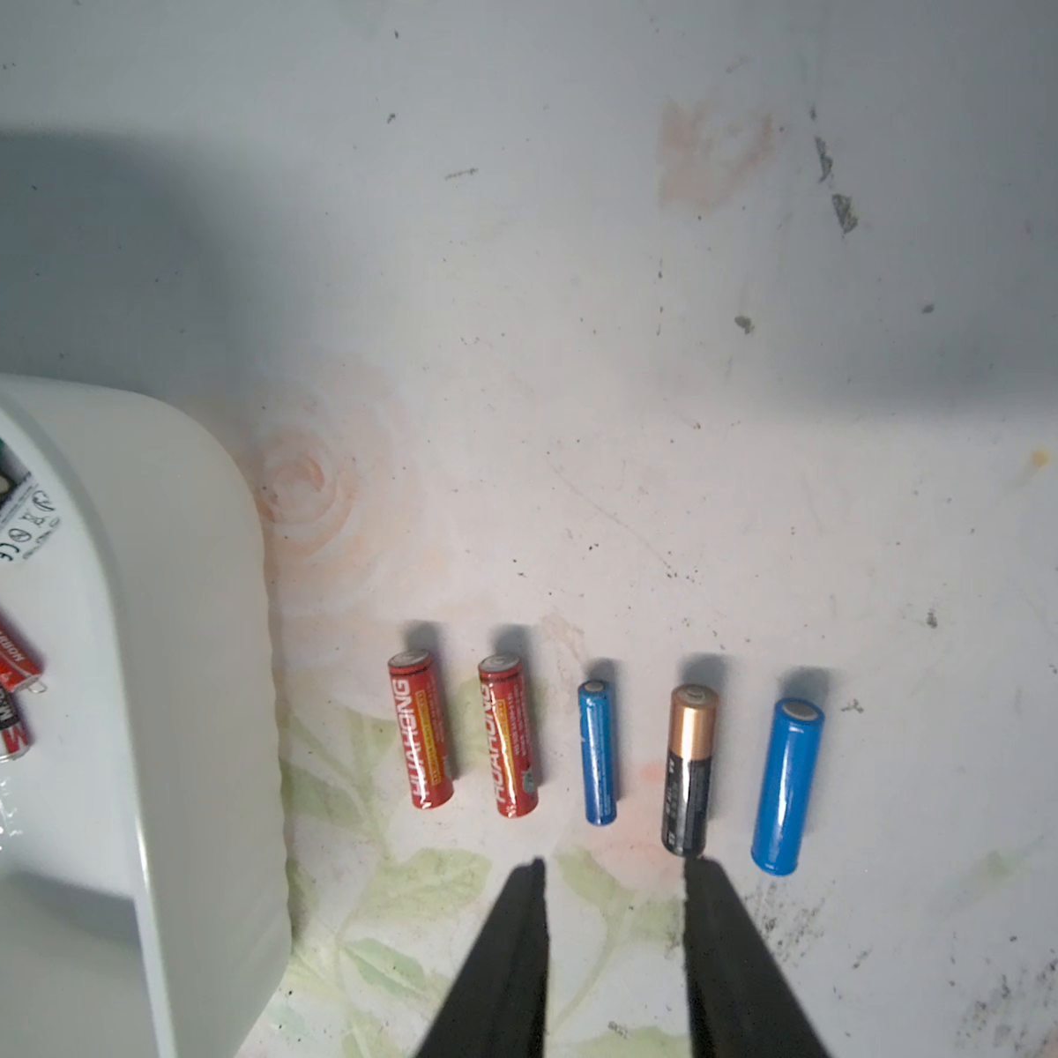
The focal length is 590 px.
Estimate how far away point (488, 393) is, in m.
0.172
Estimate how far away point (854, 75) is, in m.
0.140
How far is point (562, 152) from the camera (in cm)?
15.4
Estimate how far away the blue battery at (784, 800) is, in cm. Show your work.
Real span ≈ 5.1 cm
Edge pixels: (773, 873), (801, 699)
Apparent span = √((801 − 773)² + (873 − 699)²) = 176 px
Depth = focal length × real span ÷ apparent span = 590 × 5.1 ÷ 176 = 17.1 cm
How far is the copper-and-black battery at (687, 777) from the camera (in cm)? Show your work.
Real span ≈ 5.1 cm
Edge pixels: (680, 855), (696, 685)
Apparent span = √((696 − 680)² + (855 − 685)²) = 171 px
Depth = focal length × real span ÷ apparent span = 590 × 5.1 ÷ 171 = 17.6 cm
